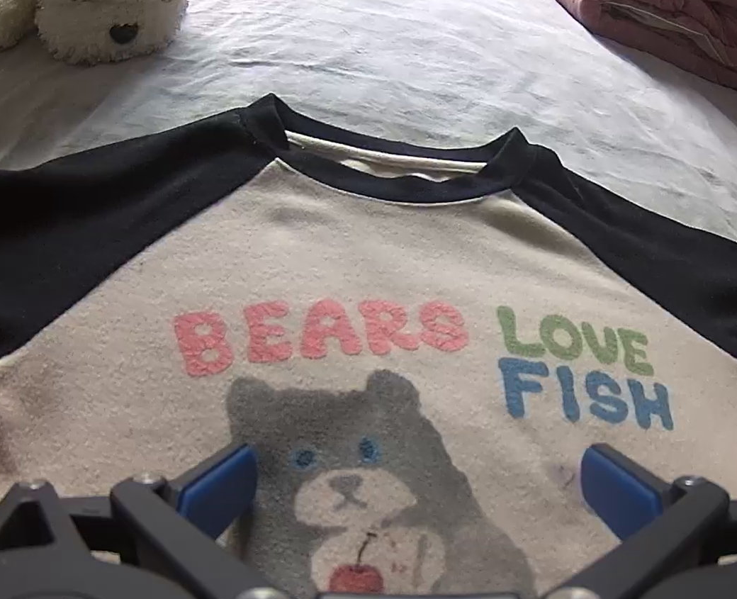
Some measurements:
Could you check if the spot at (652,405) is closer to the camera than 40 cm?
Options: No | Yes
Yes
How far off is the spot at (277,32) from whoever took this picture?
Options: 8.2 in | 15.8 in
15.8 in
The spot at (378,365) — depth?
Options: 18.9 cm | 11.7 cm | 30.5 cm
18.9 cm
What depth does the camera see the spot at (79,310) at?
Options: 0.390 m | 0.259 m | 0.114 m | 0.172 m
0.172 m
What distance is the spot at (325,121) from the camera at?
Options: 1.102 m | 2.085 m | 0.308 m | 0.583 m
0.308 m
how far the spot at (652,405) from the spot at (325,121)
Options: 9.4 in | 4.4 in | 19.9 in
9.4 in
